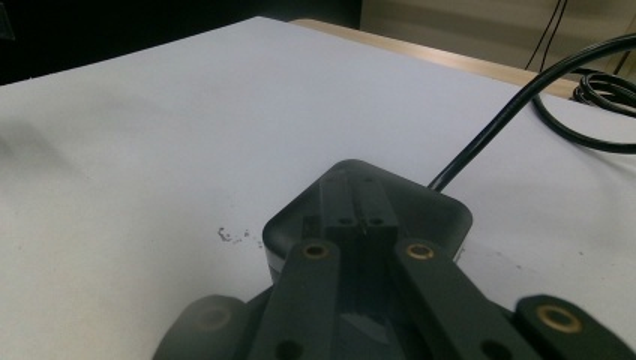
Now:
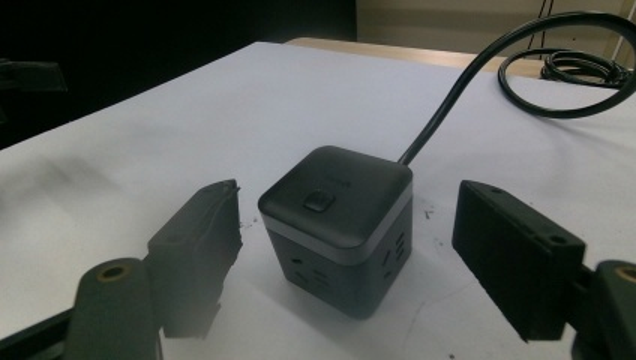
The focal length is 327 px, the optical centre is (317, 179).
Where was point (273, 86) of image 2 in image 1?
[274, 68]
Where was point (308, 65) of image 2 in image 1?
[314, 49]
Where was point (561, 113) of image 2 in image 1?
[608, 145]
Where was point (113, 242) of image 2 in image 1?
[62, 242]
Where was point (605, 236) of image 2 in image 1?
out of view
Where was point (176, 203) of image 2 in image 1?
[148, 198]
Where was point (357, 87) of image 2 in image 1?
[371, 83]
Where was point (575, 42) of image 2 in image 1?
hidden
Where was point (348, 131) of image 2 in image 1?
[361, 133]
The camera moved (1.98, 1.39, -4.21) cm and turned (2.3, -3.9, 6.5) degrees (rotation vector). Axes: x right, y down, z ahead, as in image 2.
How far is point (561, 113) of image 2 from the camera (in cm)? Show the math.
In image 1: (608, 145)
Lens distortion: small
Without the rotation = (608, 145) rotated by (-2.3, 3.9, -6.5) degrees = (643, 120)
Shift in x = 643 - 561 = 82 px
Pixels from centre = 643 - 317 = 326 px
Depth = (focal length × move right - pixels from centre × move ahead) / shift = (327 × 1.98 - 326 × (-4.21)) / 82 = (647.46 - (-1372.46)) / 82 = 2019.92 / 82 = 24.6 cm
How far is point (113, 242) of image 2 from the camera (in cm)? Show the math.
In image 1: (62, 242)
Lens distortion: small
Without the rotation = (62, 242) rotated by (-2.3, 3.9, -6.5) degrees = (103, 279)
Shift in y = 279 - 242 = 37 px
Pixels from centre = 279 - 179 = 100 px
Depth = (focal length × move down - pixels from centre × move ahead) / shift = (327 × 1.39 - 100 × (-4.21)) / 37 = (454.53 - (-421)) / 37 = 875.53 / 37 = 23.7 cm
